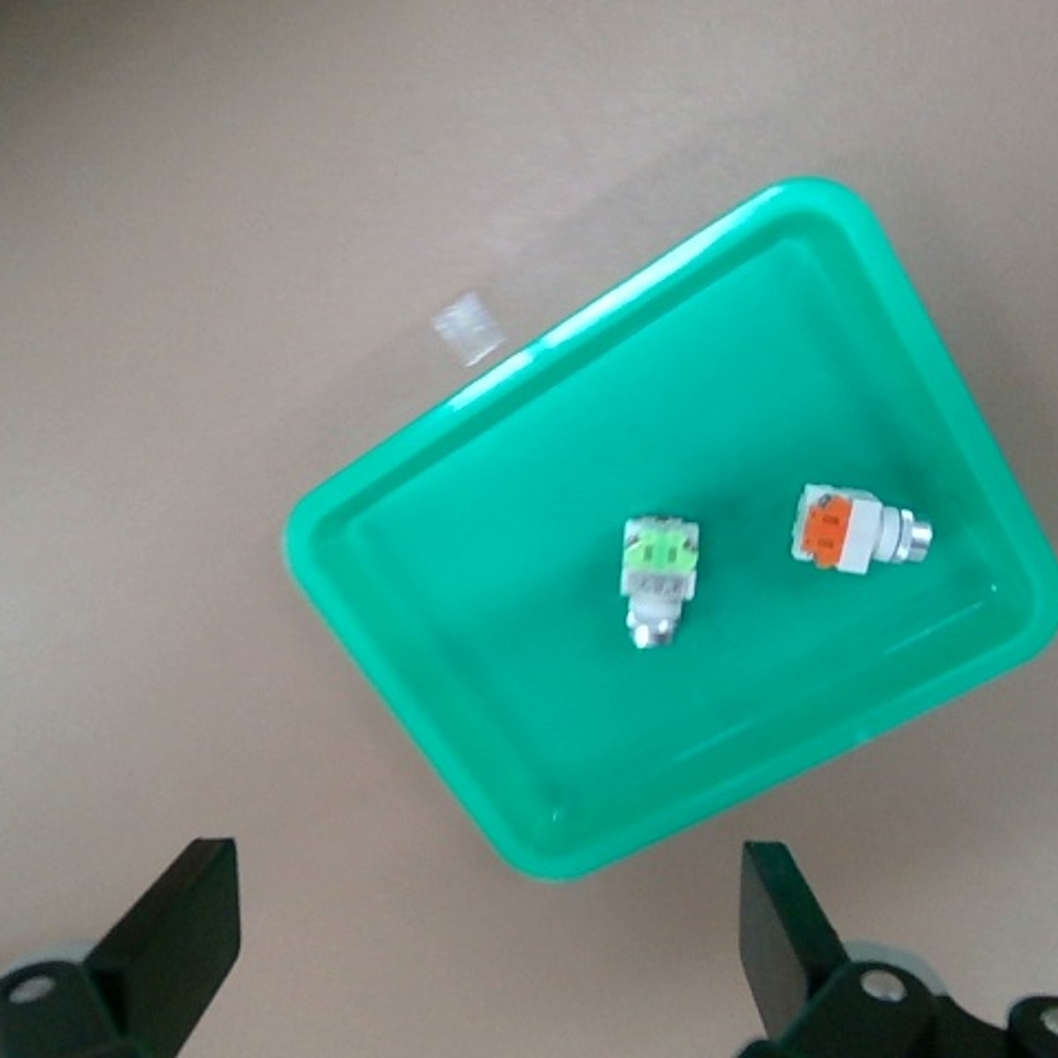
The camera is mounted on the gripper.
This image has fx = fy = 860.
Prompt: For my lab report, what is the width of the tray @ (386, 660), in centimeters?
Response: 32.7 cm

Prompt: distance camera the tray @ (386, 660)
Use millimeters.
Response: 458 mm

